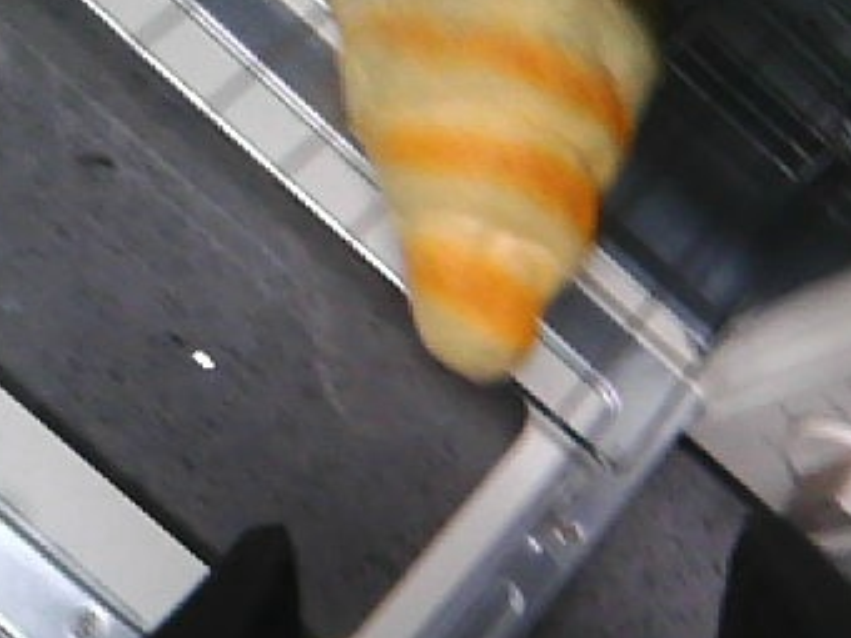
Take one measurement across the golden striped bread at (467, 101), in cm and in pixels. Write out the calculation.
Physical span ≈ 7.2 cm
Edges: (358, 137), (653, 41)
Apparent span = √((653 − 358)² + (137 − 41)²) = 310 px
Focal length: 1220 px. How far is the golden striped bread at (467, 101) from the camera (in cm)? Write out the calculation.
Distance = focal length × physical span ÷ apparent span = 1220 × 7.2 ÷ 310 = 28.3 cm
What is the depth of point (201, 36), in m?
0.328
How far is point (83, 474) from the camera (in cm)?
28.8
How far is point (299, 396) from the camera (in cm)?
34.9
